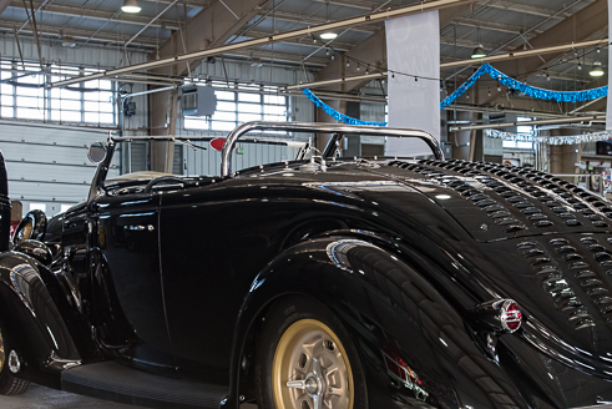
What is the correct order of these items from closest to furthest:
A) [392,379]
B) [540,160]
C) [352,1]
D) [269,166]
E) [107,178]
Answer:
[392,379] → [269,166] → [107,178] → [352,1] → [540,160]

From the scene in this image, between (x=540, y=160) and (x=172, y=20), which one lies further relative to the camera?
(x=540, y=160)

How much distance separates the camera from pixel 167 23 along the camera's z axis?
2629 centimetres

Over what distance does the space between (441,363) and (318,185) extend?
1.02m

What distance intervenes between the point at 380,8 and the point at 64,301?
21693mm

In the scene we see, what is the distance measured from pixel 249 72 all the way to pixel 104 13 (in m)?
6.79

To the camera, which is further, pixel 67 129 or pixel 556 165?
pixel 556 165

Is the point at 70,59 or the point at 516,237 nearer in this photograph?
the point at 516,237

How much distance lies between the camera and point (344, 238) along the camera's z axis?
3.29 metres

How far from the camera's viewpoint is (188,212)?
13.2 ft

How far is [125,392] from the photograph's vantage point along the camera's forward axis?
12.9 ft

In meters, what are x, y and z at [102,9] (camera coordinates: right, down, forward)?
(-5.66, -5.44, 25.37)

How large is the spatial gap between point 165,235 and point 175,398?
817 mm

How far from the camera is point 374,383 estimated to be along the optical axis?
9.52 feet

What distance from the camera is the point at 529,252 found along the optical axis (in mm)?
3283

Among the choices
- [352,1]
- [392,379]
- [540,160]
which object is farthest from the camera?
[540,160]

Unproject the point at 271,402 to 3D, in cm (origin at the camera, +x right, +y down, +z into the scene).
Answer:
(-13, 76, 338)

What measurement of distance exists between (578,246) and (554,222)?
0.49ft

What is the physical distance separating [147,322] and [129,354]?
250 mm

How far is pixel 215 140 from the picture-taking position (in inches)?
188

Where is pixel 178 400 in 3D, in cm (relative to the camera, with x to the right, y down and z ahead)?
(-52, 81, 365)

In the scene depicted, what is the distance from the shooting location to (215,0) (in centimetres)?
2446

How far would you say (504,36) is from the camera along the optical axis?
1180 inches
